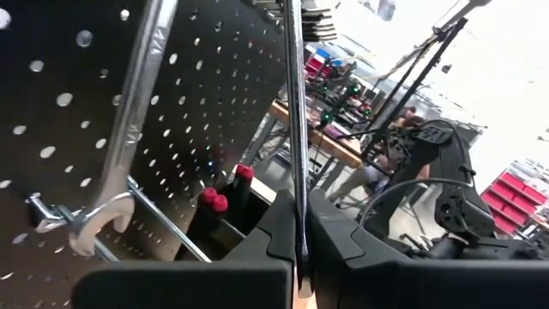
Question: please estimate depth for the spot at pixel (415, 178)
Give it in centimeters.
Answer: About 62.5 cm.

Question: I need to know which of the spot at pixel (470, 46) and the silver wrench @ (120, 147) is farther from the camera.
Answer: The farther one is the spot at pixel (470, 46).

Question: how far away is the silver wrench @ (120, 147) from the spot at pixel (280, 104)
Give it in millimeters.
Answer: roughly 1980 mm

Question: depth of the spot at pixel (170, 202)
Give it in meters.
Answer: About 0.268 m from the camera.

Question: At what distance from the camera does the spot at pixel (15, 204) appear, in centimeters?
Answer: Depth: 11.5 cm.

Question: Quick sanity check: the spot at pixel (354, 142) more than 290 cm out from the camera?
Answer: no

